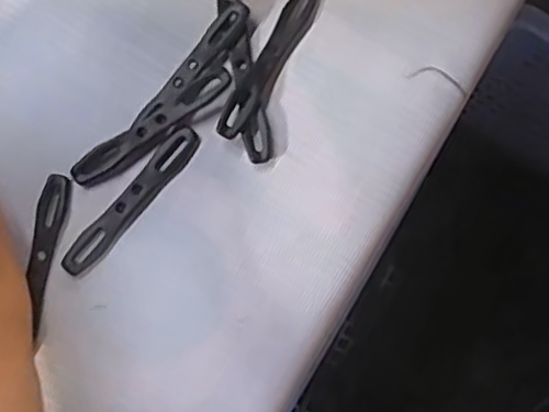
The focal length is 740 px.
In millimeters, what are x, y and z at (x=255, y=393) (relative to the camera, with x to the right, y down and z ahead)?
(-7, 66, 263)

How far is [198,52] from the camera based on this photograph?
27.7cm

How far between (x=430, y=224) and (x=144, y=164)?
0.211 m

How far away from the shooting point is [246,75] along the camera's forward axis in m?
0.277

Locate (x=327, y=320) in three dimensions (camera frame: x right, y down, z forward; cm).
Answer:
(1.9, 4.1, 27.0)

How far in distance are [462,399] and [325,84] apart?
0.733 feet

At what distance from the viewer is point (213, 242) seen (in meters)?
0.273

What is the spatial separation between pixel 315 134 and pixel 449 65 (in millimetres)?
59

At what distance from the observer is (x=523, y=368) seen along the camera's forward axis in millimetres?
424

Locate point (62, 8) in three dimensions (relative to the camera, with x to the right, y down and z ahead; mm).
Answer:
(-84, -78, 284)

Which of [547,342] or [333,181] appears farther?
[547,342]

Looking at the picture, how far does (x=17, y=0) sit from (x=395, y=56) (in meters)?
0.150

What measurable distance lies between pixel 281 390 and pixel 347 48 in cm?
13.1

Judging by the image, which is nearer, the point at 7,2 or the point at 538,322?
the point at 7,2

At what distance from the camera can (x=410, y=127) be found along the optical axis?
28.3 centimetres

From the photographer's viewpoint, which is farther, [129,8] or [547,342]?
[547,342]

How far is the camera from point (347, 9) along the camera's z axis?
0.288 m

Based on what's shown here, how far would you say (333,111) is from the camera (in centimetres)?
28.1

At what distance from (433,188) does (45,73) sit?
237 mm

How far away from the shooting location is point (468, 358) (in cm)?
42.4

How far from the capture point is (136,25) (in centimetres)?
28.4
